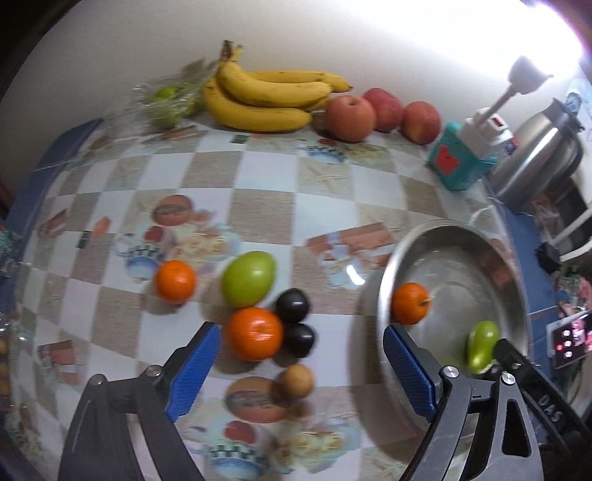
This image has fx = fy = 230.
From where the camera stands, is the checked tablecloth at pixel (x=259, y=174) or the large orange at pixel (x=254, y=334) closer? the large orange
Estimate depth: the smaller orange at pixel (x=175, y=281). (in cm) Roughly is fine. 16cm
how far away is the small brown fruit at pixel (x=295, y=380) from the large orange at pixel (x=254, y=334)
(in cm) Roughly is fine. 4cm
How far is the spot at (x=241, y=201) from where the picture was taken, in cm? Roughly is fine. 22cm
